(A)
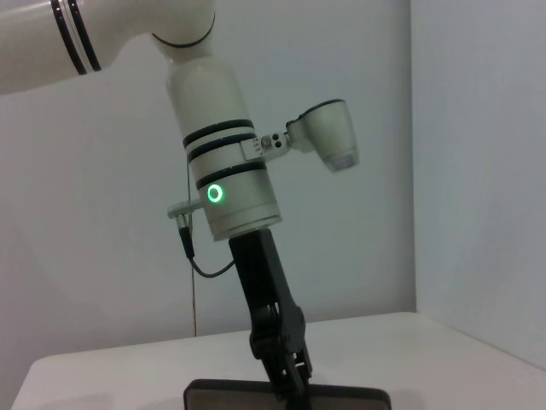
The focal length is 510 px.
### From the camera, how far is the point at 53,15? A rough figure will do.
Roughly 0.35 m.

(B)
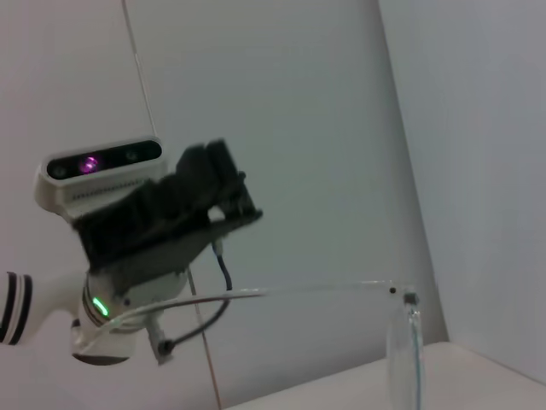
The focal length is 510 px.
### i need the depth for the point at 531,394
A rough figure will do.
Roughly 0.63 m.

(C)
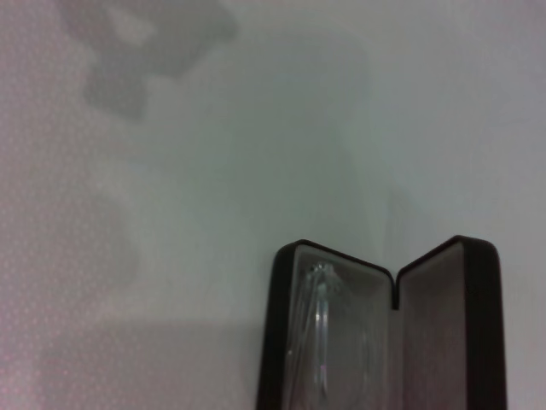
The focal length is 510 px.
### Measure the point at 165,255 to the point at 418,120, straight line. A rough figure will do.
Roughly 0.20 m.

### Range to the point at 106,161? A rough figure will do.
Roughly 0.19 m.

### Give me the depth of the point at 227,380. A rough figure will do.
Roughly 0.20 m.

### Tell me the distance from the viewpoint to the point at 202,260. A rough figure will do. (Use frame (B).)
Roughly 0.75 m.

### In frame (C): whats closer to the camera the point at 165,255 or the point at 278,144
The point at 165,255.

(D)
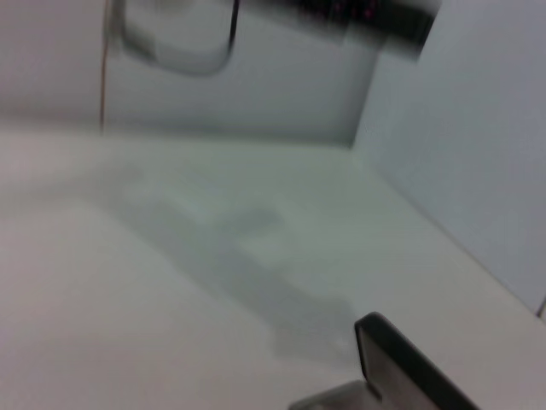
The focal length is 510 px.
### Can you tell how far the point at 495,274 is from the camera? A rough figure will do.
Roughly 0.57 m.

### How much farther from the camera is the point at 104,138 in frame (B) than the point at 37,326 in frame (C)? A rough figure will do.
0.55 m.

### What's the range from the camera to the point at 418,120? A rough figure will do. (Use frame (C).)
Roughly 0.32 m.

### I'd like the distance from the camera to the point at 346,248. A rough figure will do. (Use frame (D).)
Roughly 0.55 m.

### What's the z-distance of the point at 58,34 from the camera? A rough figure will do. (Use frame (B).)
Roughly 0.68 m.

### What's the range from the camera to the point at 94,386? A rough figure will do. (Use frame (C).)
Roughly 0.16 m.

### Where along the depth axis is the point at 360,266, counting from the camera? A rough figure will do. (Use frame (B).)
Roughly 0.80 m.

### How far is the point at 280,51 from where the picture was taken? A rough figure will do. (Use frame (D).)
Roughly 0.73 m.

